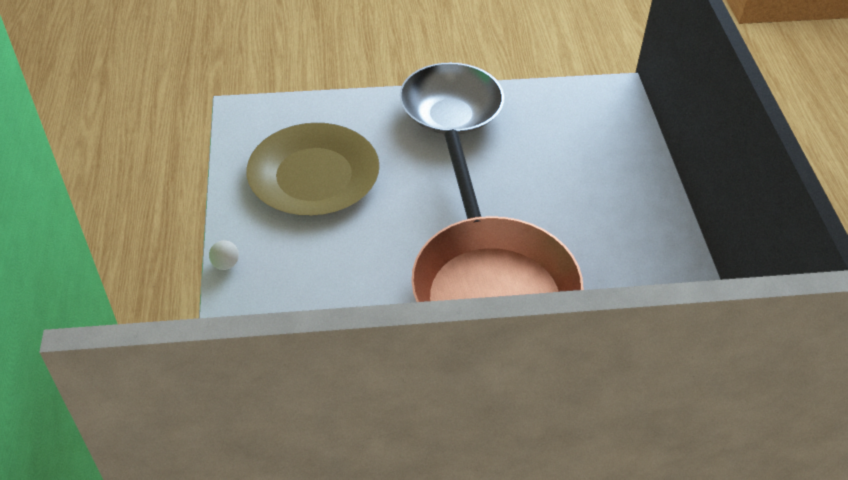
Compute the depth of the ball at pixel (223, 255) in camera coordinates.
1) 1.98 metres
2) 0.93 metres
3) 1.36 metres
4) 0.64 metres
3
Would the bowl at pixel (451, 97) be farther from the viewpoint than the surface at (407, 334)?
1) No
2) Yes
2
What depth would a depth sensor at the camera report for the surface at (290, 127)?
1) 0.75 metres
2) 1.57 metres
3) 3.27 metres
2
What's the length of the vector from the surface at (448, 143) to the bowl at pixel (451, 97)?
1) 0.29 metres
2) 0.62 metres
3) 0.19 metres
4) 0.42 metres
3
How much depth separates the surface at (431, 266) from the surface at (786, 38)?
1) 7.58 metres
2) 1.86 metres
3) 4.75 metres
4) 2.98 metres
2
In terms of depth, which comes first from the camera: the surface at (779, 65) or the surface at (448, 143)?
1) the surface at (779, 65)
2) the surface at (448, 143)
2
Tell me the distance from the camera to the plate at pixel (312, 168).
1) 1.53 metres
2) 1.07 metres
1
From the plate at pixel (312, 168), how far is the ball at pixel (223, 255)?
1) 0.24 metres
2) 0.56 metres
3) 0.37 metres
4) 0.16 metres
1
